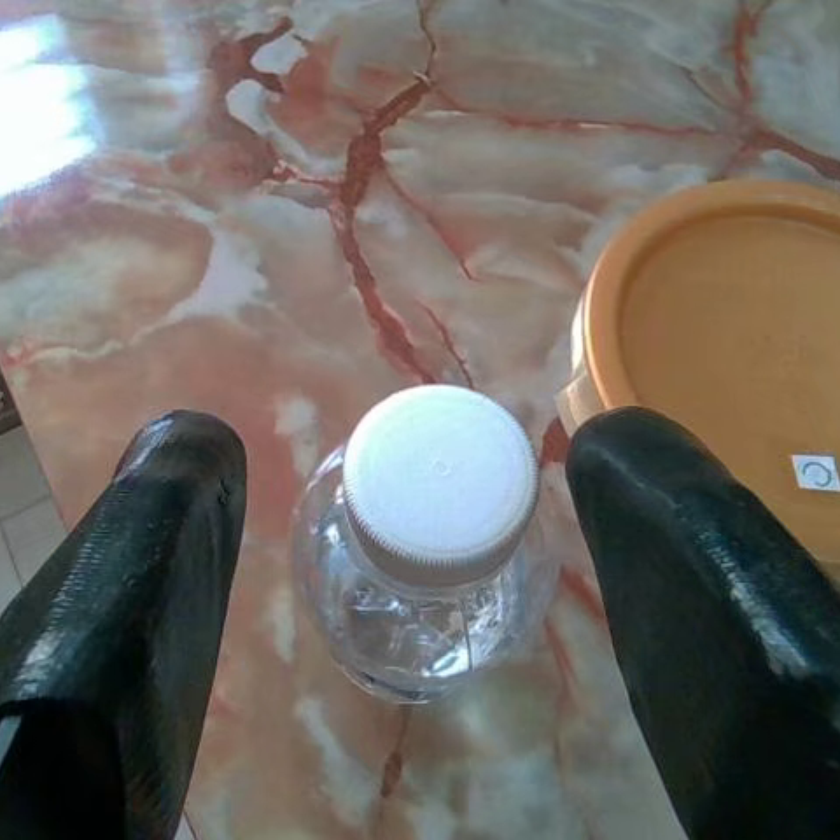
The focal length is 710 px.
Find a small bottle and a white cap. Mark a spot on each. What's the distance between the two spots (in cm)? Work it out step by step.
Small bottle: at (424, 573), depth ≈ 9.6 cm
White cap: at (440, 473), depth ≈ 10.0 cm
Difference in the image plane ≈ 1.3 cm
Depth difference = 10.0 − 9.6 = 0.4 cm
Distance = √(difference in the image plane² + depth difference²) = √(1.3² + 0.4²) = 1.4 cm
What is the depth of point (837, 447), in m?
0.191
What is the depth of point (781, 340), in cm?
20.8
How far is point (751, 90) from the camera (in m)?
0.322
